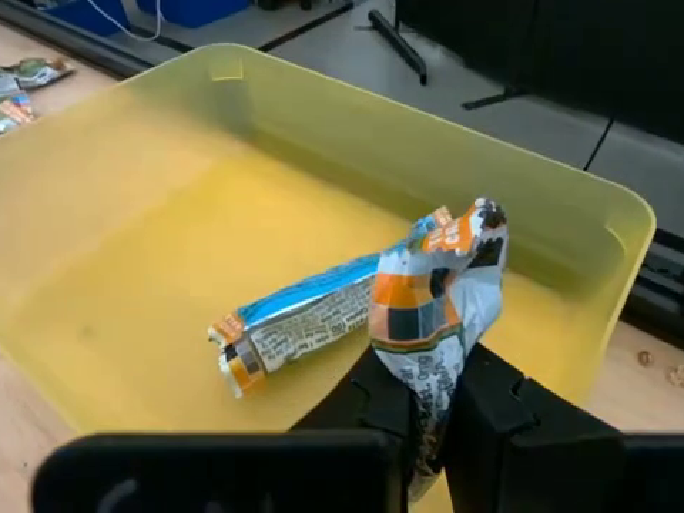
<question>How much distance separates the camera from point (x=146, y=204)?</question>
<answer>Approximately 11.0in.</answer>
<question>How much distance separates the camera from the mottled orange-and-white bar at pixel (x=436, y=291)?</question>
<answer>Approximately 3.1in.</answer>
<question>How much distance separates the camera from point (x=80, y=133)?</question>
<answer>Approximately 9.3in.</answer>
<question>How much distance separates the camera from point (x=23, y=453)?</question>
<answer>Approximately 7.3in.</answer>
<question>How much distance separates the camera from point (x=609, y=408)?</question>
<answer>Approximately 7.4in.</answer>
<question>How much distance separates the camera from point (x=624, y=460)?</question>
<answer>Approximately 1.3in.</answer>
